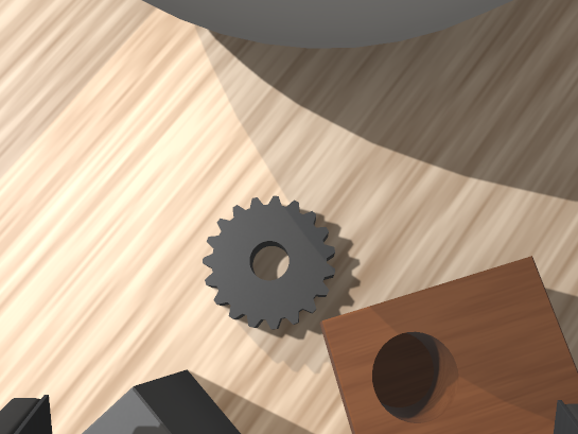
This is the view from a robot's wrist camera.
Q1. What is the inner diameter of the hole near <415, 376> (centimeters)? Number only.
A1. 2.4

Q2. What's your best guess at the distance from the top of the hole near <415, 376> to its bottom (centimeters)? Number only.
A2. 3.3

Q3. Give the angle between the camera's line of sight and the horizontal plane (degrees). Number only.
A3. 79

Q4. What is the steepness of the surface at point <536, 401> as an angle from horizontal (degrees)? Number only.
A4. 0

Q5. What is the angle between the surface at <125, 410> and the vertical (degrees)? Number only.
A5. 90

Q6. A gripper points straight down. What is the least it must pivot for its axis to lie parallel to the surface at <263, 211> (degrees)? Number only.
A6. 90

